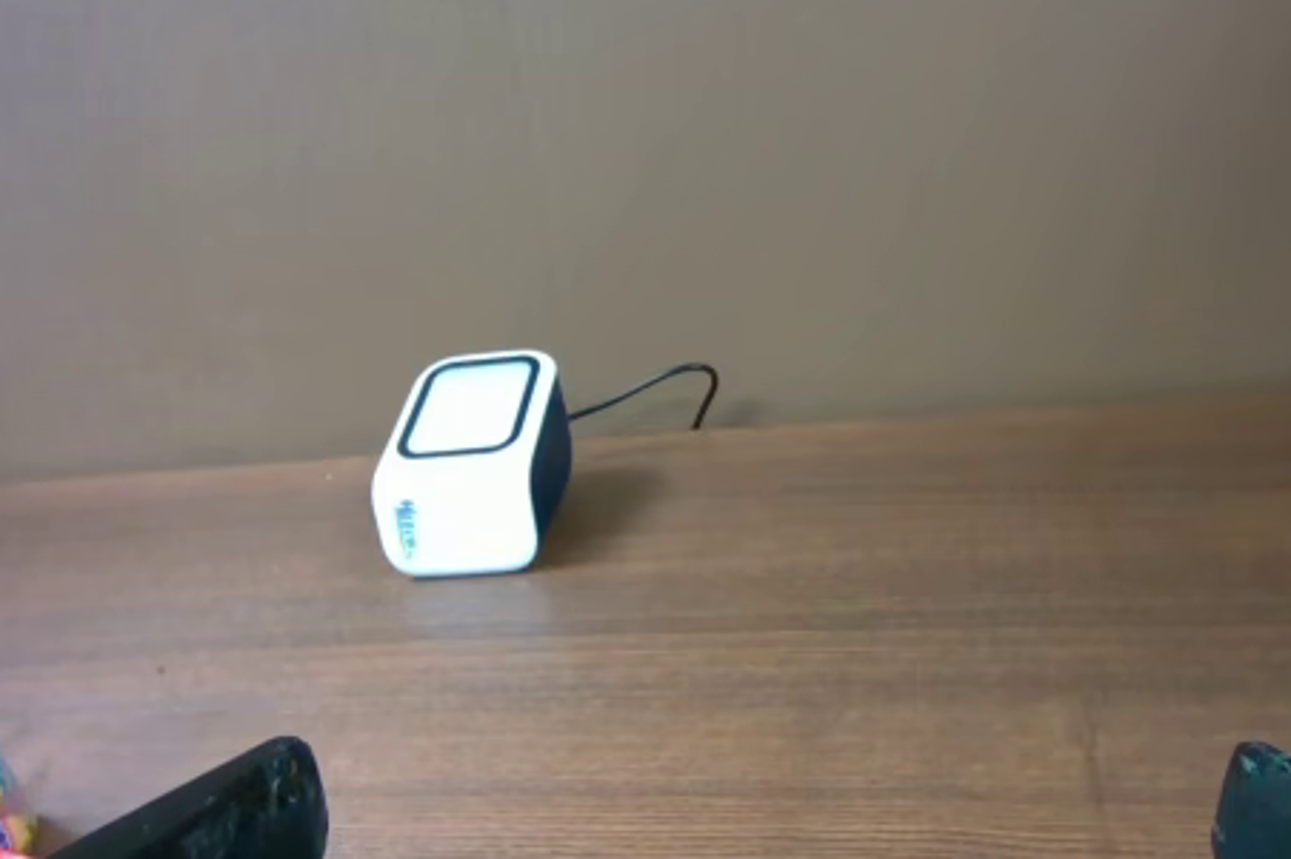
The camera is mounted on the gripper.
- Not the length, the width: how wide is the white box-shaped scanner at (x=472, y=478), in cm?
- 10.1 cm
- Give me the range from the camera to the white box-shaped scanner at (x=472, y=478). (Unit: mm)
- 487 mm
